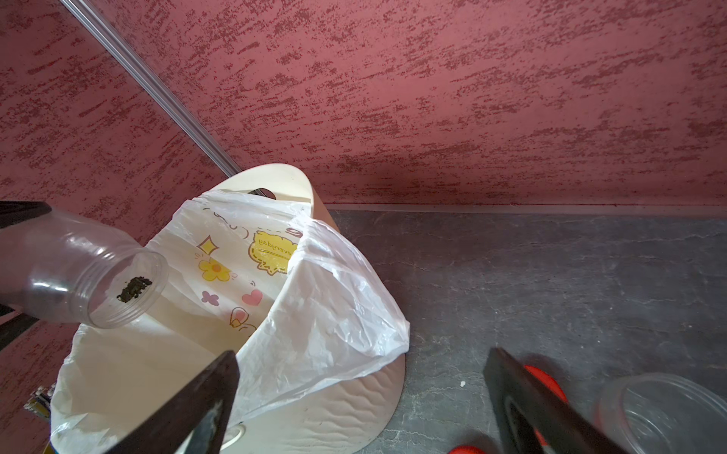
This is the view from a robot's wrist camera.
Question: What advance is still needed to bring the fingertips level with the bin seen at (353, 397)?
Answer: Approx. 9.1 centimeters

